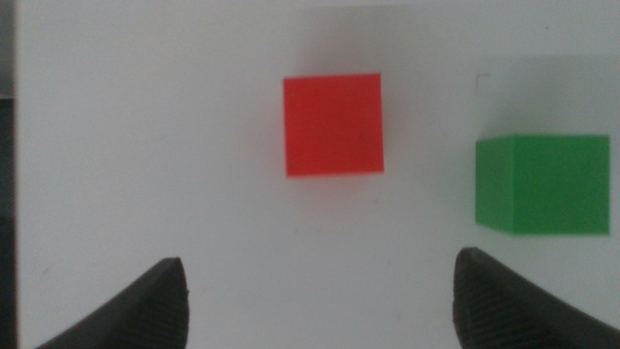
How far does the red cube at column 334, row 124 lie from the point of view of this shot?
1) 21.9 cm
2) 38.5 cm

1

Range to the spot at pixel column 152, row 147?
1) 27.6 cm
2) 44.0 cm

1

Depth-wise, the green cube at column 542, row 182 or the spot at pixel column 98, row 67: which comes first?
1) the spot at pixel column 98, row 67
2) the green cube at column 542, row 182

2

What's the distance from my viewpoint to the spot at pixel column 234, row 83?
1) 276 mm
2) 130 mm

1

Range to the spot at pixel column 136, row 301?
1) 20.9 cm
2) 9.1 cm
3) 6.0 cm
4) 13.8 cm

2

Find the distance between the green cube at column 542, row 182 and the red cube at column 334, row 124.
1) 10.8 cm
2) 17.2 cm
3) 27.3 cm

1

